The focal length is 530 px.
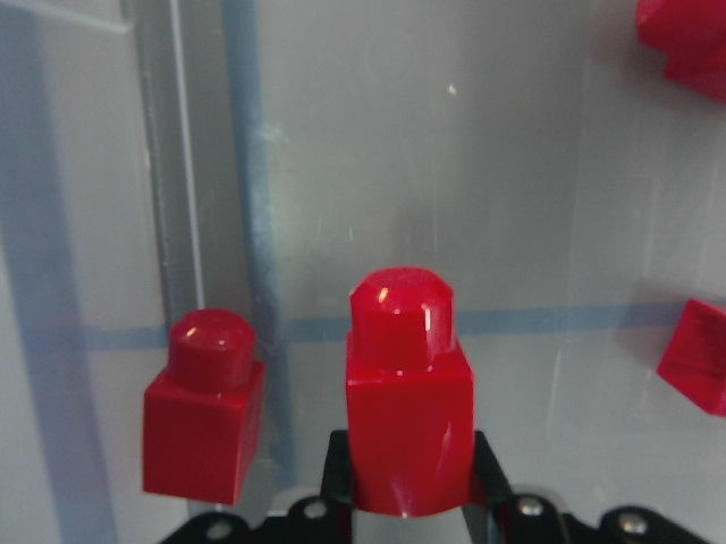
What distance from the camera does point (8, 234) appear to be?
6.95 inches

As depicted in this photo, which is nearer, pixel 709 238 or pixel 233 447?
pixel 233 447

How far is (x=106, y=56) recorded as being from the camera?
6.39 inches

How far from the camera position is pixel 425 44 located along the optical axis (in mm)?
165

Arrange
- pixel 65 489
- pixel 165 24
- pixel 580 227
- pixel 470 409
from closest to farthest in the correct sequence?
1. pixel 470 409
2. pixel 165 24
3. pixel 580 227
4. pixel 65 489

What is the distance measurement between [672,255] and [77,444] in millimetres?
232

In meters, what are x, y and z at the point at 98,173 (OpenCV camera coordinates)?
(-0.088, -0.033, 0.173)

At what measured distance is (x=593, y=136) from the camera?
176 millimetres

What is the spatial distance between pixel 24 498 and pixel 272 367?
114 mm

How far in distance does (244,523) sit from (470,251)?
11.5 centimetres

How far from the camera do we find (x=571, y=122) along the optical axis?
0.174 metres

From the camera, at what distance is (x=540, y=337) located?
0.643ft

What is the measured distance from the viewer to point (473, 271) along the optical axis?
18.8cm

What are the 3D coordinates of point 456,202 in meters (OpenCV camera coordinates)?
(0.031, -0.025, 0.180)

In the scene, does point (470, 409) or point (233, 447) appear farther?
point (233, 447)

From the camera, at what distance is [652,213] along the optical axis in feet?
0.604

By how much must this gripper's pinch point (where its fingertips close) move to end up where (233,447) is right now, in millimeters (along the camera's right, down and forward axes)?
(-53, -4, 1)

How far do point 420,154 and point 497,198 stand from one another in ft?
0.101

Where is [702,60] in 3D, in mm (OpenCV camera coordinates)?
(94, -60, 147)

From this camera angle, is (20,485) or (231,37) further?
(20,485)

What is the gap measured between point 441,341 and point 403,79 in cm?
8.6

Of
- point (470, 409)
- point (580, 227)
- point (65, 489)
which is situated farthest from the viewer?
point (65, 489)

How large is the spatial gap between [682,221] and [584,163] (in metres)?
0.043

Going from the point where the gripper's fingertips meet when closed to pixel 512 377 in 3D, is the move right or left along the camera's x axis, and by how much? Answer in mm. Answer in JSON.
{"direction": "right", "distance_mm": 43}

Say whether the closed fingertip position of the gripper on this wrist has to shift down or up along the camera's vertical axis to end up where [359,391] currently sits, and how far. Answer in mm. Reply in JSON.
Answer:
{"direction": "up", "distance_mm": 28}

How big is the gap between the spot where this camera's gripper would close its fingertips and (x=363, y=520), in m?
0.071

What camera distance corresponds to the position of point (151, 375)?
194 mm
